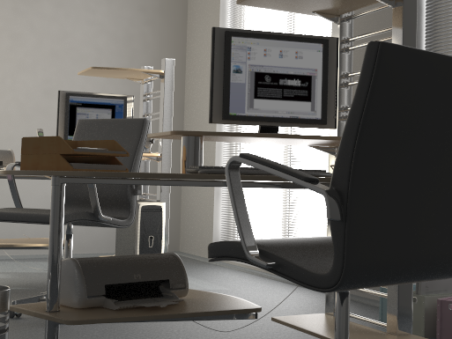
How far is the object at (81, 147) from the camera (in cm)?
271.4
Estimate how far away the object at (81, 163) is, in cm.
271.1
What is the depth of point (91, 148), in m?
2.644
